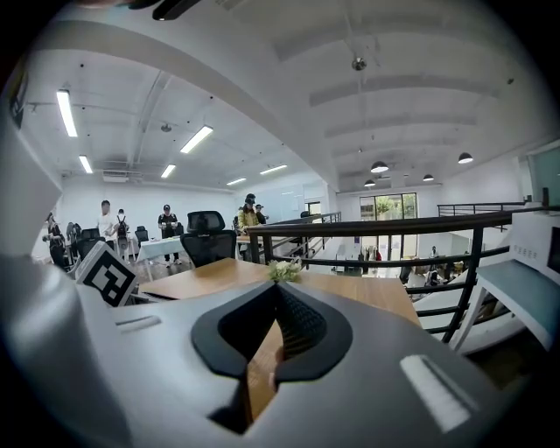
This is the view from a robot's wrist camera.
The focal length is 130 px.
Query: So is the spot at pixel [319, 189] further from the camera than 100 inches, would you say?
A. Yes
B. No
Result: A
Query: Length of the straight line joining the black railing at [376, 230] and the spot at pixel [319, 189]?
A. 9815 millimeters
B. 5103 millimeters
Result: B
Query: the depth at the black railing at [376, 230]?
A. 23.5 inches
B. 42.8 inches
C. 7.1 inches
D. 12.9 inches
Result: A
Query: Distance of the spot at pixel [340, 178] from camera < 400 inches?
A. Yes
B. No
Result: A
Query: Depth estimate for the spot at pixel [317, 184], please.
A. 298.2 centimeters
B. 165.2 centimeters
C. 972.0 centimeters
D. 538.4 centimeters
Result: D
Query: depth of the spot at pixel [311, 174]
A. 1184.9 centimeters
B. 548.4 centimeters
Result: B
